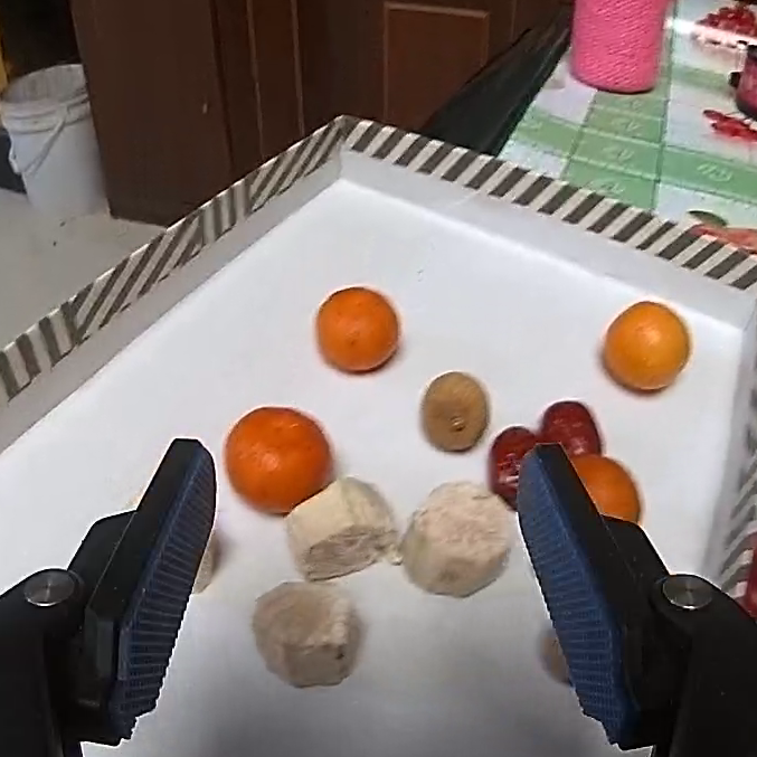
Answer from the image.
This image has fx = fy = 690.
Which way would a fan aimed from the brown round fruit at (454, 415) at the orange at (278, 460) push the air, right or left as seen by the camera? left
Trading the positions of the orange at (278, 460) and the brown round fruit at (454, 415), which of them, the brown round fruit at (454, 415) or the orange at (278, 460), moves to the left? the brown round fruit
